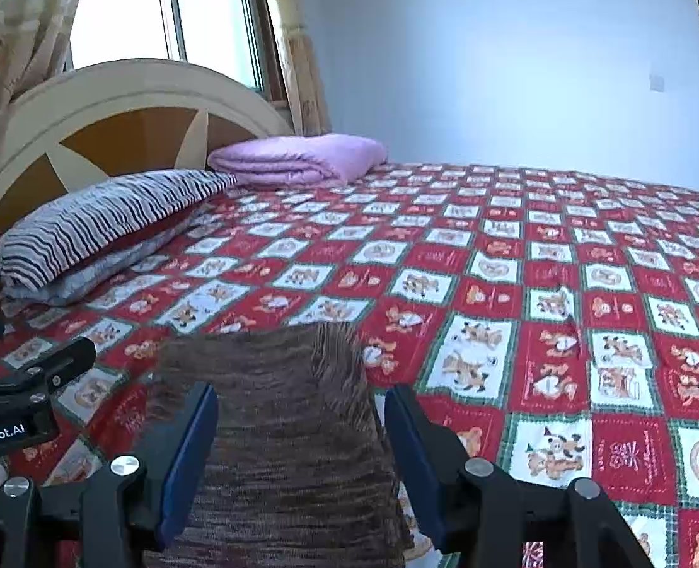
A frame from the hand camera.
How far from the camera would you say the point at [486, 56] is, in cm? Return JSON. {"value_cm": 184.8}
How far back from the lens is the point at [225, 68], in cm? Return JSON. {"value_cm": 160.0}
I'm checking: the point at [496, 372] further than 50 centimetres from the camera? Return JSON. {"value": false}
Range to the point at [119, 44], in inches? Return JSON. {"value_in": 41.8}
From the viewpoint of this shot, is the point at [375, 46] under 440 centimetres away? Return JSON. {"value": true}
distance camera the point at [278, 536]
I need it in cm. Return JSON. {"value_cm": 20.5}
